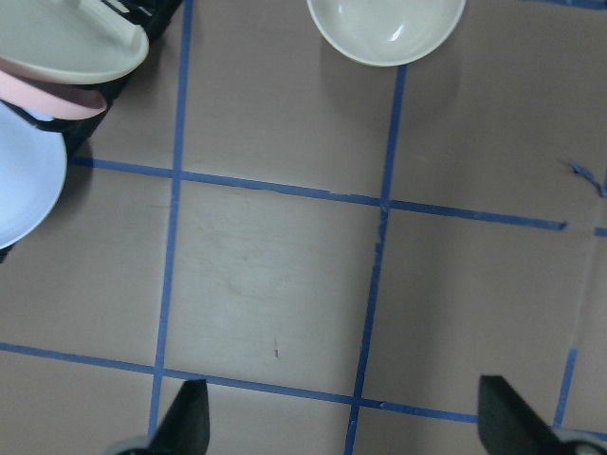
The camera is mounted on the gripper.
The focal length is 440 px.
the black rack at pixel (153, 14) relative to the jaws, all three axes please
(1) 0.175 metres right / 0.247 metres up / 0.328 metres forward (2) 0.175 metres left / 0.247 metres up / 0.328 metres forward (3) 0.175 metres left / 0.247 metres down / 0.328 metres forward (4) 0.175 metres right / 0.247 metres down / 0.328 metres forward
2
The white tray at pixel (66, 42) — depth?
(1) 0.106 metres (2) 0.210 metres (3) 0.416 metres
3
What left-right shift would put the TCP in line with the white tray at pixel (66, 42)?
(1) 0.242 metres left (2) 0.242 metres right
1
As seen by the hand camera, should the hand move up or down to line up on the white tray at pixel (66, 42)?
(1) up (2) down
1
